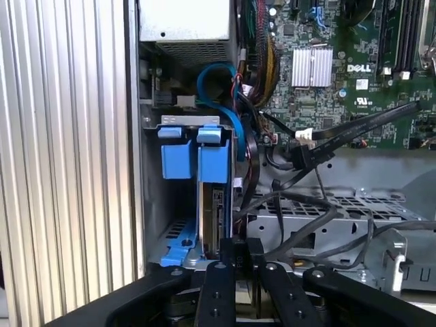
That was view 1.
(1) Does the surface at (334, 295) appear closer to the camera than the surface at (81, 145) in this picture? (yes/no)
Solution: yes
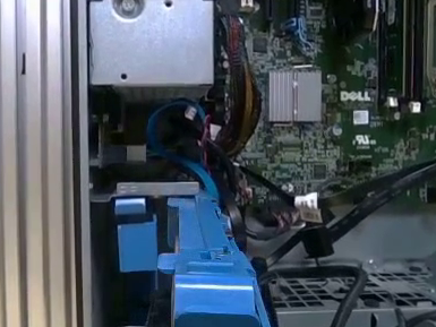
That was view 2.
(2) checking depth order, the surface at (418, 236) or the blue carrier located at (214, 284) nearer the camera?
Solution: the blue carrier located at (214, 284)
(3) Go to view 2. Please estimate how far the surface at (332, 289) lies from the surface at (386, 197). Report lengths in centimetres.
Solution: 13.8 centimeters
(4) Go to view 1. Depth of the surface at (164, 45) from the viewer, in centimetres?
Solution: 19.1 centimeters
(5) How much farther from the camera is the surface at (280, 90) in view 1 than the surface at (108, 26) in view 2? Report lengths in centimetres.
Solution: 9.9 centimeters
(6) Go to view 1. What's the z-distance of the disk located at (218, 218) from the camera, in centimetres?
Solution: 20.6 centimeters
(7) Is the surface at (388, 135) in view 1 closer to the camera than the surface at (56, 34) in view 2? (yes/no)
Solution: yes
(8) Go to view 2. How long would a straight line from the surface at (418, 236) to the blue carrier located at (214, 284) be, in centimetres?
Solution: 35.9 centimeters
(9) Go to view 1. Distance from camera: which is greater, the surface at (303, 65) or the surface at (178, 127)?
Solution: the surface at (303, 65)
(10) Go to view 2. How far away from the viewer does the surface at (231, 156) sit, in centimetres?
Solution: 32.4 centimeters
